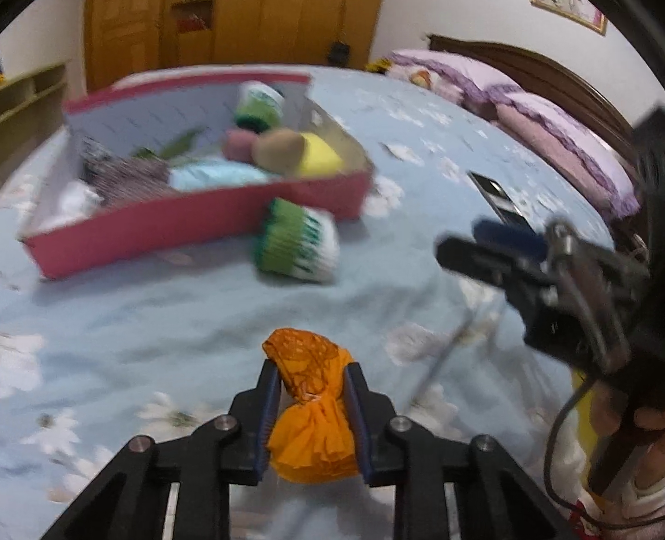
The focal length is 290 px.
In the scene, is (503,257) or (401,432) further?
(503,257)

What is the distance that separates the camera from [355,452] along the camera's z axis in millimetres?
77

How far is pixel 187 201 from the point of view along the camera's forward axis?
158 mm

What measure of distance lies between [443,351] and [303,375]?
11.4 cm

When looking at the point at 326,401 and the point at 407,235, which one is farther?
the point at 407,235

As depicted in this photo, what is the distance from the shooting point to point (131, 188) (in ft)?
0.52

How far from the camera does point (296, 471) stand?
0.246 ft

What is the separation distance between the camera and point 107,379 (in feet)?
0.37

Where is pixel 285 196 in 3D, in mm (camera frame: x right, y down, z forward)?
(-33, -52, 194)

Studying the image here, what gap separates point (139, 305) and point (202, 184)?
0.343 ft

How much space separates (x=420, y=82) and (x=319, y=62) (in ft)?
5.71

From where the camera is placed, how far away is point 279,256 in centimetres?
17.8

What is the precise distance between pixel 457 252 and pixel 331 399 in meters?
0.09

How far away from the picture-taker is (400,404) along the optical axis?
148 mm

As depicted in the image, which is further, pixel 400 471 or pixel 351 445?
pixel 351 445

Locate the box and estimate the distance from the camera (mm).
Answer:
[216, 215], 179 mm

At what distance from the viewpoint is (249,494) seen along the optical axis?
0.318ft

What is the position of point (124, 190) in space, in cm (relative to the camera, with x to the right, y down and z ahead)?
(-14.4, -6.0, 15.5)
